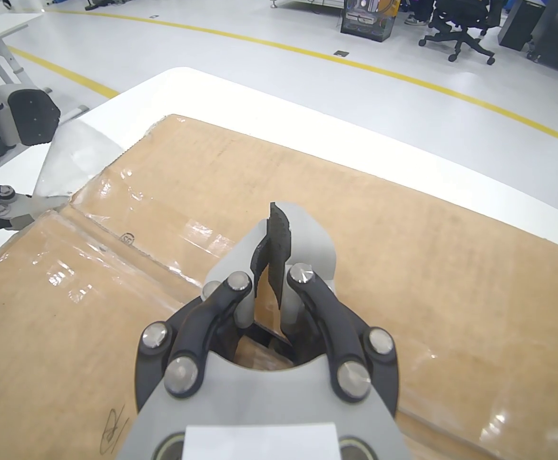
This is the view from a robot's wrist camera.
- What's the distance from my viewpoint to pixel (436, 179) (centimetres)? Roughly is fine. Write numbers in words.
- Thirty-seven centimetres.
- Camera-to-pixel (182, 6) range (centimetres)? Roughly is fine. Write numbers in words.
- Two hundred eighty centimetres.
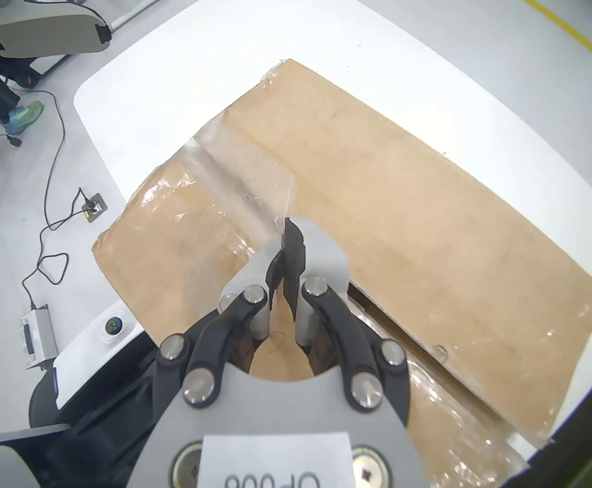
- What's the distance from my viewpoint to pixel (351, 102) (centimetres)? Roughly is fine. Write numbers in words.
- Seventeen centimetres.
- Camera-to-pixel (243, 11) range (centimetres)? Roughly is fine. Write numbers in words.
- Forty-four centimetres.
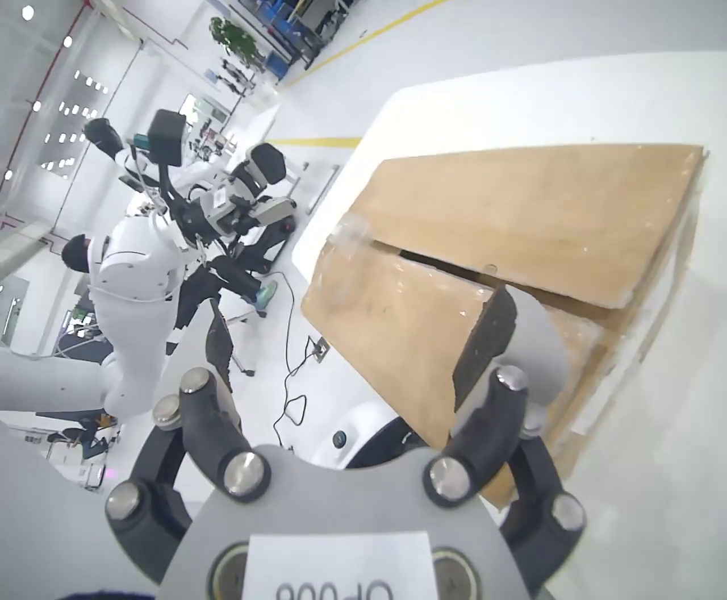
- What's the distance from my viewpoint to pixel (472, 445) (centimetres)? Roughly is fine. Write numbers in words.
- Six centimetres.
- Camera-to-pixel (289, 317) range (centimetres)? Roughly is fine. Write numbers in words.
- One hundred ninety-five centimetres.
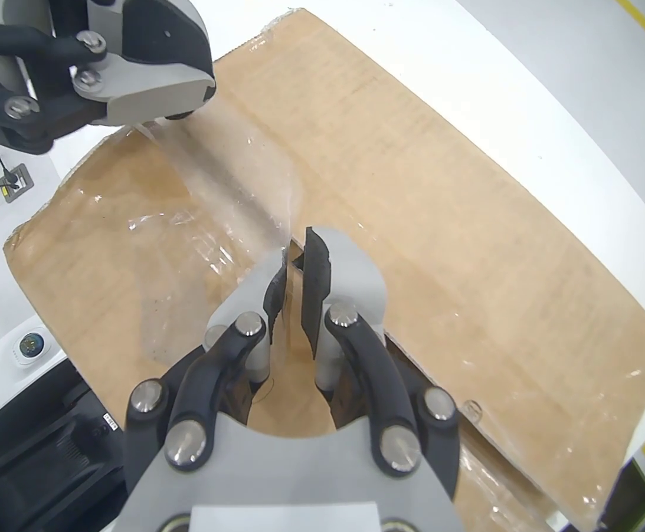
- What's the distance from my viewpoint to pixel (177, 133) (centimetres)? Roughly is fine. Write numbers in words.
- Fifteen centimetres.
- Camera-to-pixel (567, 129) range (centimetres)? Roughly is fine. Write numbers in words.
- Thirty-six centimetres.
